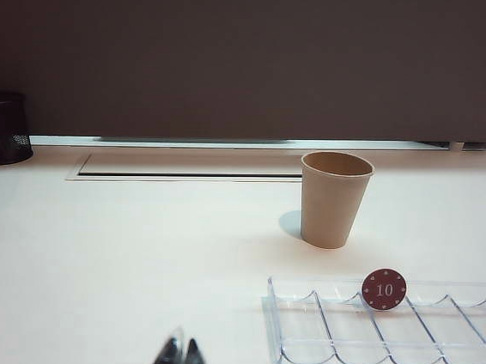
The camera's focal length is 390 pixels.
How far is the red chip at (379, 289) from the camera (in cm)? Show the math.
Real size ≈ 3.9 cm
Opposite edges: (361, 289), (405, 289)
Apparent size = 405 − 361 = 44 px
Depth = focal length × real size ÷ apparent size = 390 × 3.9 ÷ 44 = 34.6 cm
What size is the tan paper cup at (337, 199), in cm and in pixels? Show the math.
Real size ≈ 10.9 cm
Opposite edges: (337, 152), (337, 247)
Apparent size = 247 − 152 = 95 px
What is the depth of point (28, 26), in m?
0.605
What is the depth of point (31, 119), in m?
0.675
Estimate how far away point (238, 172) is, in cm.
62.6
